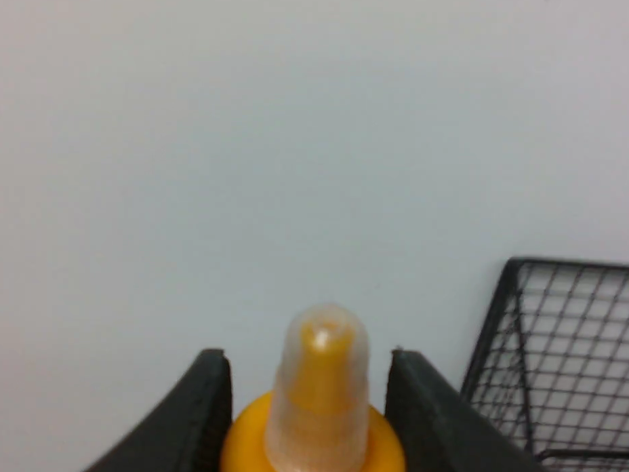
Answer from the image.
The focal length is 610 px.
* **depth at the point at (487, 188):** 0.31m
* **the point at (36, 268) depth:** 0.32m
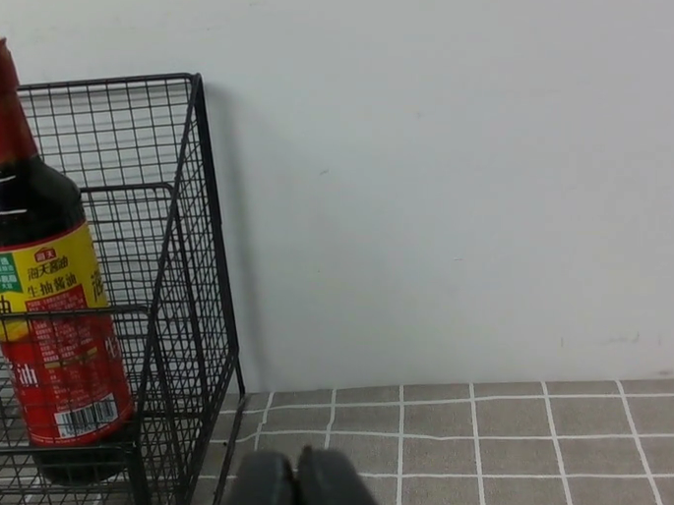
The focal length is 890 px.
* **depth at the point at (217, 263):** 0.61m
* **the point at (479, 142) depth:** 0.58m
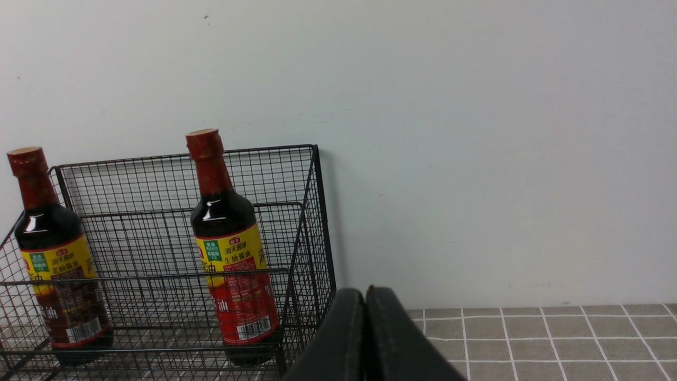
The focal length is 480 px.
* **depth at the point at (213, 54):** 0.56m
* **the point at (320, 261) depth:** 0.62m
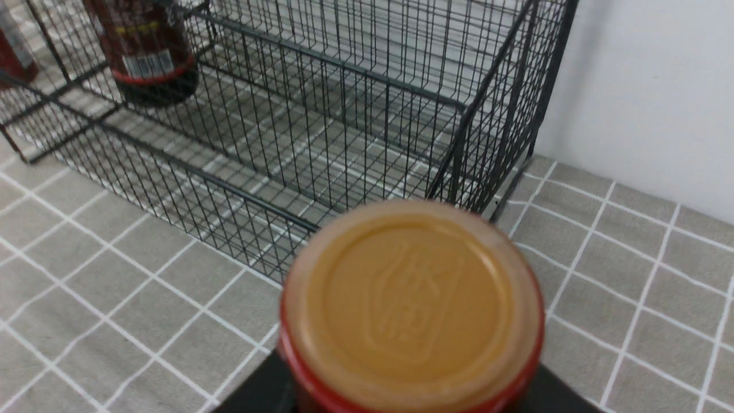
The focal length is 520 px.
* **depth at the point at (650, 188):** 0.41m
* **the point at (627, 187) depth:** 0.42m
